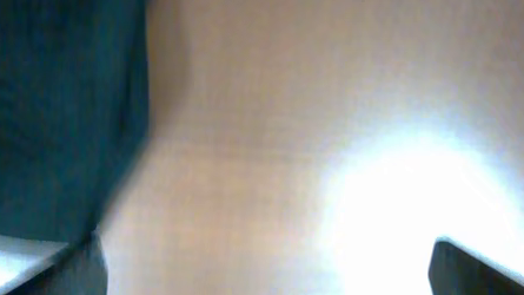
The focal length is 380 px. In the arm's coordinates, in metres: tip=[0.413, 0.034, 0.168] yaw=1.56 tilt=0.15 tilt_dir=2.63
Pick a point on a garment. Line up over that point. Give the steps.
Garment: pixel (12, 65)
Going straight down, the gripper lands at: (250, 88)
Offset right in the image ≈ -0.151 m
Offset up in the image ≈ 0.019 m
Image right, in the arm's axes = (cos(yaw), sin(yaw)) = (cos(1.56), sin(1.56)) = (0.011, 1.000)
Image up, in the arm's axes = (-sin(yaw), cos(yaw)) = (-1.000, 0.011)
Move = offset right × image right + offset up × image up = -0.151 × (0.011, 1.000) + 0.019 × (-1.000, 0.011) = (-0.021, -0.151) m
Goal = tip + move = (0.413, 0.034) + (-0.021, -0.151) = (0.392, -0.117) m
Length of the move = √((-0.021)² + (-0.151)²) = 0.152 m
Lined up before moving (within 0.02 m)? 0.152 ≥ 0.02, so no
